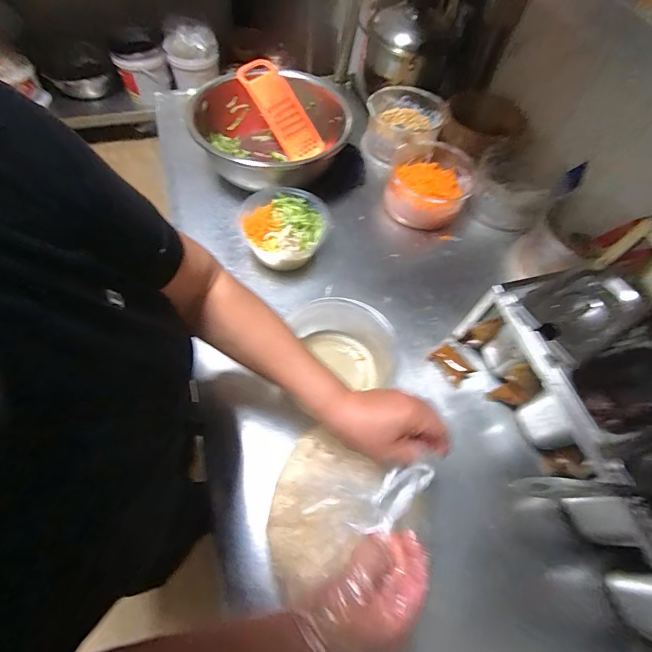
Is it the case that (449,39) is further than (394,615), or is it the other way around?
(449,39)

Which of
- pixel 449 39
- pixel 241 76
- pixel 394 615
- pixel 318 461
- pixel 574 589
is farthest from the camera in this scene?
pixel 449 39

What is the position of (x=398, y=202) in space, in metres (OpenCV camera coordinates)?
(0.148, -0.255, 0.787)

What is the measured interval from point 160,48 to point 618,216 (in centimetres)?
197.4

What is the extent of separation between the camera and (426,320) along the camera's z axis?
27.39 inches

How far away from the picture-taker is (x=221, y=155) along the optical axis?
0.681m

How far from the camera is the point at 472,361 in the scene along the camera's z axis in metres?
0.649

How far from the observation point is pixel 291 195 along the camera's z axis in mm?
705

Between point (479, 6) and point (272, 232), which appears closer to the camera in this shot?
point (272, 232)

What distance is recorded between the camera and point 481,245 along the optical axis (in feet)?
2.621

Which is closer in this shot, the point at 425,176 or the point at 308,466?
the point at 308,466

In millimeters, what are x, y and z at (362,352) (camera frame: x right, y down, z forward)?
(59, 43, 643)

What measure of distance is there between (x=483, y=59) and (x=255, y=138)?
584 millimetres

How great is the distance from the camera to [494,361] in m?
0.636

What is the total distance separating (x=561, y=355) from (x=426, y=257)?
0.350 m

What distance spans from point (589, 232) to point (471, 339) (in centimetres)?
35.7

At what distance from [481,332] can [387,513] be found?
357 millimetres

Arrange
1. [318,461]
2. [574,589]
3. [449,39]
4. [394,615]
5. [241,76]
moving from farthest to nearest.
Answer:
[449,39], [241,76], [574,589], [318,461], [394,615]

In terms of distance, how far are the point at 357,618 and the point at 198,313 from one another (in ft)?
1.002

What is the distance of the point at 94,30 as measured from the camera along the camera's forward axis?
1.666 metres

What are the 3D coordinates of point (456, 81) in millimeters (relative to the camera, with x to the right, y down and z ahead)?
(340, -643, 994)

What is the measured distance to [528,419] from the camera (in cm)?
58.2

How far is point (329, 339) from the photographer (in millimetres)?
655
